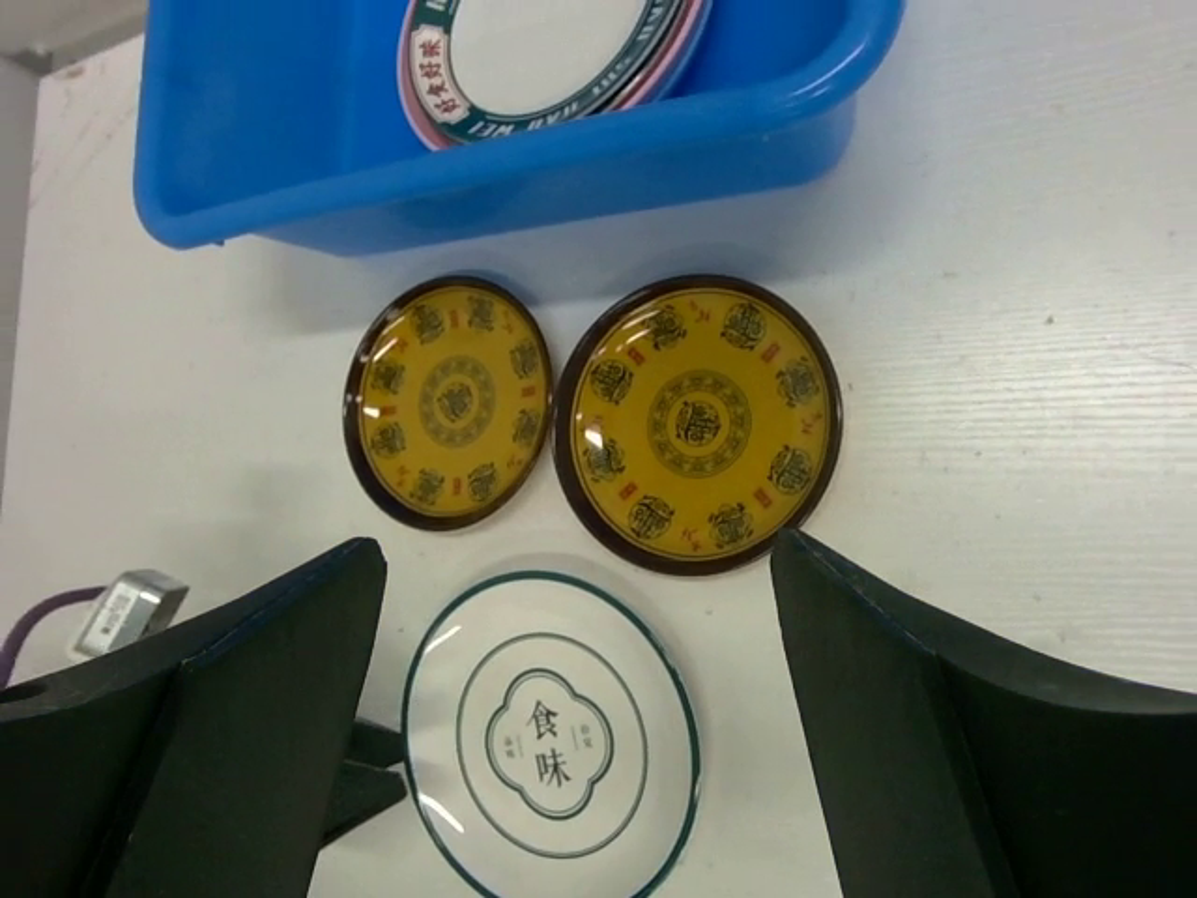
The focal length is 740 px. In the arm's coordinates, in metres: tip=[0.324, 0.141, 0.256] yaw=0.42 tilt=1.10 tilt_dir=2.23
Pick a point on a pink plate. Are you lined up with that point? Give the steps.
Pink plate: pixel (406, 77)
Spot straight below the gripper: (800, 565)
Offset right in the picture ≈ -0.200 m
Offset up in the picture ≈ 0.289 m
Picture right, in the arm's axes = (cos(yaw), sin(yaw)) = (cos(0.42), sin(0.42)) = (0.913, 0.408)
Picture up, in the arm's axes = (-sin(yaw), cos(yaw)) = (-0.408, 0.913)
Move = offset right · picture right + offset up · picture up = -0.200 · (0.913, 0.408) + 0.289 · (-0.408, 0.913) = (-0.301, 0.182) m
Goal = tip + move = (0.324, 0.141) + (-0.301, 0.182) = (0.023, 0.323) m
Distance to move = √((-0.301)² + 0.182²) = 0.352 m
Lined up (within 0.02 m)? 0.352 ≥ 0.02, so no
